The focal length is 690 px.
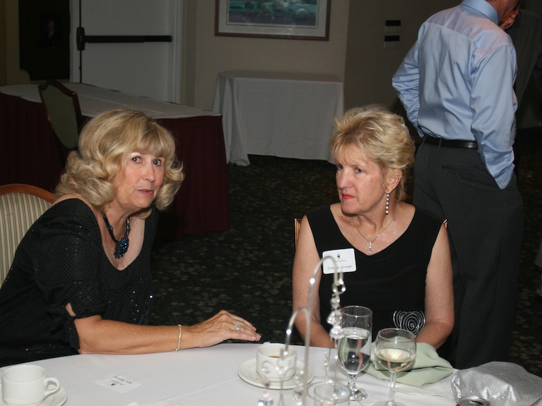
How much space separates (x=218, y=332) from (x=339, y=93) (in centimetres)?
540

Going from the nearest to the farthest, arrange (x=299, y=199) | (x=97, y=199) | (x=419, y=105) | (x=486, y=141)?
1. (x=97, y=199)
2. (x=486, y=141)
3. (x=419, y=105)
4. (x=299, y=199)

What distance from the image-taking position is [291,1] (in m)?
7.36

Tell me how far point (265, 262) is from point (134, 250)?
229 centimetres

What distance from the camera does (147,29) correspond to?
23.9ft

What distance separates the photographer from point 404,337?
135 cm

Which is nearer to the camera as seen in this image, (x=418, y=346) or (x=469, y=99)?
(x=418, y=346)

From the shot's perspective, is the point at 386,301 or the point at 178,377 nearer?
the point at 178,377

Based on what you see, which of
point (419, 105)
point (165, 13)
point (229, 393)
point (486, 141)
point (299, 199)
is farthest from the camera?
point (165, 13)

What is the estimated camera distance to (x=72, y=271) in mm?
1713

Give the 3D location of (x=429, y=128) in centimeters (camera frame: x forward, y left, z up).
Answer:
(298, -69, 33)

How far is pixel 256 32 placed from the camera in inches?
295

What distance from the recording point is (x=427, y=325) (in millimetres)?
2056

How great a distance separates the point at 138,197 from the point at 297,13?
231 inches

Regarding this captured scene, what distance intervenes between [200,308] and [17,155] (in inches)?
90.3

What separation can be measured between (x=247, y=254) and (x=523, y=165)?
4.30 m

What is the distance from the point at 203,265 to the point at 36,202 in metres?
2.08

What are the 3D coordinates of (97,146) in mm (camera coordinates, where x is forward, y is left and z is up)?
(1912, 481, 157)

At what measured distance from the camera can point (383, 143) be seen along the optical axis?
2.03m

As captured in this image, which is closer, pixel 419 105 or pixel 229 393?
pixel 229 393

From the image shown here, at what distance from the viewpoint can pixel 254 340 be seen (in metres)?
1.74

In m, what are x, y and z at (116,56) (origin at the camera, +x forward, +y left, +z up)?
(7.06, 1.59, 1.51)

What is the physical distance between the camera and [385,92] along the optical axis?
315 inches
